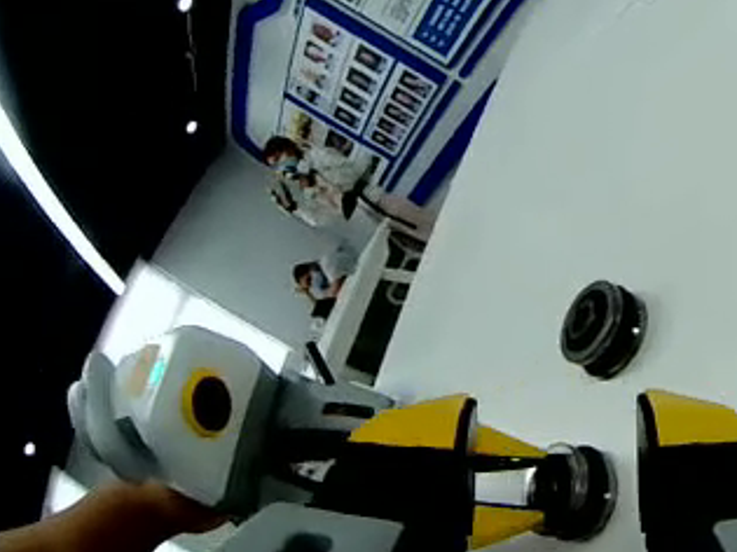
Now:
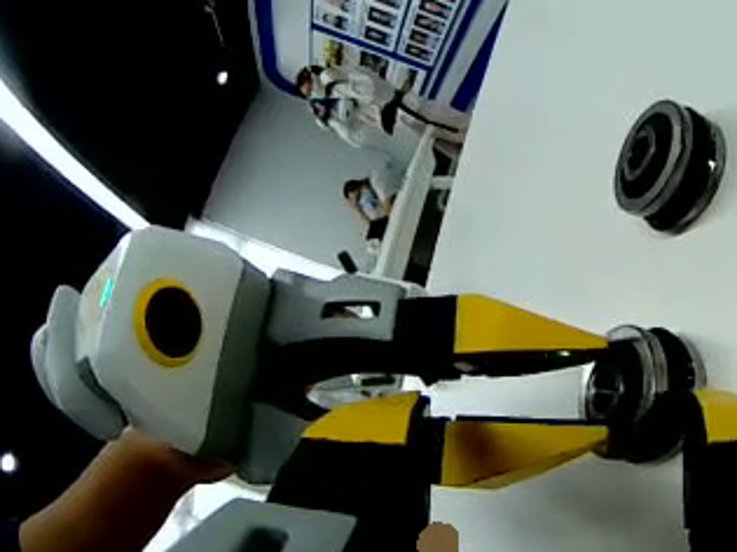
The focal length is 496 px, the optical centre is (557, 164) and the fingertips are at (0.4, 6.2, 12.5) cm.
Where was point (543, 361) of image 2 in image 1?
[499, 463]
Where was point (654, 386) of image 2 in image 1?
[578, 488]
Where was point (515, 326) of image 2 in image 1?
[484, 438]
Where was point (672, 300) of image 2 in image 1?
[598, 428]
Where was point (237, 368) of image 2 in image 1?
[250, 442]
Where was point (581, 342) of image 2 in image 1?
[527, 452]
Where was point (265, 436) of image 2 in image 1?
[275, 499]
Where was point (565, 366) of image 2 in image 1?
[514, 468]
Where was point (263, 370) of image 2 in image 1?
[268, 445]
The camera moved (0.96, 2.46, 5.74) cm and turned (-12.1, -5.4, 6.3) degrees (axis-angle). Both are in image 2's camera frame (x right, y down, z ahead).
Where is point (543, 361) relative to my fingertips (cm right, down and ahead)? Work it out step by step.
Same point in image 1: (499, 463)
Lens distortion: too large to triangulate
Estimated depth: about 14.2 cm
Right of the camera: about -0.4 cm
Down from the camera: about 6.0 cm
Offset = (right, down, depth) - fingertips = (-0.4, 6.0, 14.2) - (0.4, 6.2, 12.5) = (-0.8, -0.2, 1.7) cm
Between the fingers? no
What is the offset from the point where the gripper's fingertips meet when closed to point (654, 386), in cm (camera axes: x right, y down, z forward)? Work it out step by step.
Same point in image 1: (578, 488)
Lens distortion: too large to triangulate
Estimated depth: about 12.0 cm
Right of the camera: about 2.6 cm
Down from the camera: about 5.9 cm
Offset = (right, down, depth) - fingertips = (2.6, 5.9, 12.0) - (0.4, 6.2, 12.5) = (2.2, -0.3, -0.5) cm
Between the fingers? maybe
